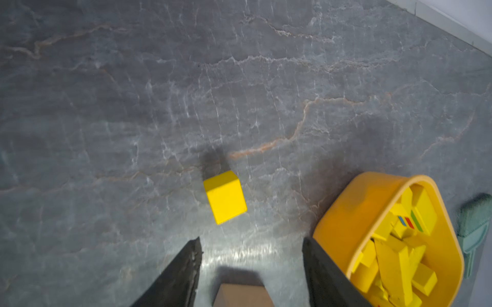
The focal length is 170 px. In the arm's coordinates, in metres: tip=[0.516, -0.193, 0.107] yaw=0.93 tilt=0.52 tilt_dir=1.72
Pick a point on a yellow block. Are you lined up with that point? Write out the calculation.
Yellow block: at (223, 186)
Going straight down, the gripper lands at: (223, 207)
Offset right in the picture ≈ -0.001 m
Offset up in the picture ≈ 0.018 m
Picture right, in the arm's axes = (cos(yaw), sin(yaw)) = (cos(0.93), sin(0.93)) = (0.598, 0.802)
Picture up, in the arm's axes = (-sin(yaw), cos(yaw)) = (-0.802, 0.598)
Move = offset right × picture right + offset up × picture up = -0.001 × (0.598, 0.802) + 0.018 × (-0.802, 0.598) = (-0.015, 0.010) m
New position = tip + move = (0.516, -0.193) + (-0.015, 0.010) = (0.501, -0.183) m
Length of the move = √((-0.015)² + 0.010²) = 0.018 m
Lined up (within 0.02 m)? 0.018 < 0.02, so yes
